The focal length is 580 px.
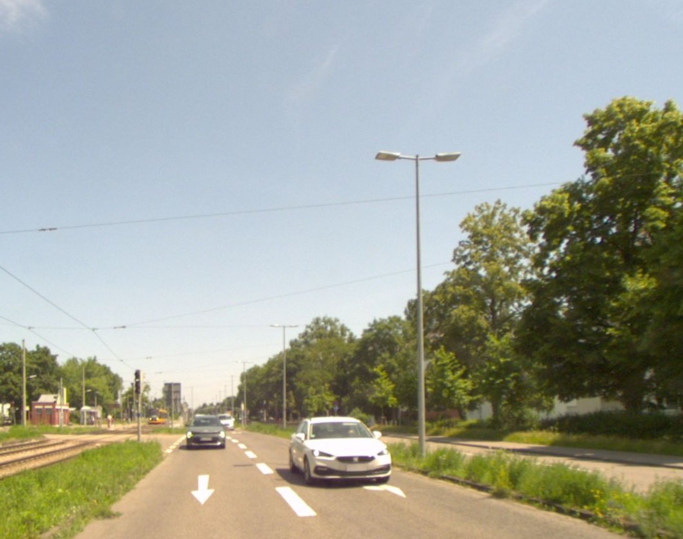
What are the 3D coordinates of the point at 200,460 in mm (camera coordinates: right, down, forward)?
(-5144, 6812, 19979)

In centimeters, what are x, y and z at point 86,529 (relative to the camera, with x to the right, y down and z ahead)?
(-374, 373, 749)

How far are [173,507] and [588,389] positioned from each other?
3273 cm

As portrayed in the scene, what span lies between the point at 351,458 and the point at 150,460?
776 cm

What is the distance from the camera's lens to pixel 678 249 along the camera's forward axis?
85.7ft

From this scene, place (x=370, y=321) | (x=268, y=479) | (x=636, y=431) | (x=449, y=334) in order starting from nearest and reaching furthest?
(x=268, y=479)
(x=636, y=431)
(x=449, y=334)
(x=370, y=321)

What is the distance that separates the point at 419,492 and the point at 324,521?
4121 mm

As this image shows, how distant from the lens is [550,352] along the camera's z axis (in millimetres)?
35137

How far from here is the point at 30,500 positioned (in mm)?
7796

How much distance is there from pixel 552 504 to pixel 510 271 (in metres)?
40.6

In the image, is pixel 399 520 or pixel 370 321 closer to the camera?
pixel 399 520

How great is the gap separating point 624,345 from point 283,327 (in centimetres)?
2381

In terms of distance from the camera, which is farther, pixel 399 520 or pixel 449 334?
pixel 449 334

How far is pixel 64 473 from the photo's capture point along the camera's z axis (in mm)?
11527

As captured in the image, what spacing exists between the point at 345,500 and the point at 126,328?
19641 mm

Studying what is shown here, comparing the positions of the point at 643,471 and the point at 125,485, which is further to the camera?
the point at 643,471

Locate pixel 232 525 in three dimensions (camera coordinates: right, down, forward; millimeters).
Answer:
(-1627, 3816, 8158)

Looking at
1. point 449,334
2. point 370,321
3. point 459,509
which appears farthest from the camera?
point 370,321

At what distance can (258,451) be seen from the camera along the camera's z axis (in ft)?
79.4

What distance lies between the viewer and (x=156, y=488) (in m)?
12.3

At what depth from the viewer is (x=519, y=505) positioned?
981 centimetres

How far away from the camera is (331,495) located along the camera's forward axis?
11572 mm

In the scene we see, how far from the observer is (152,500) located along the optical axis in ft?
34.3
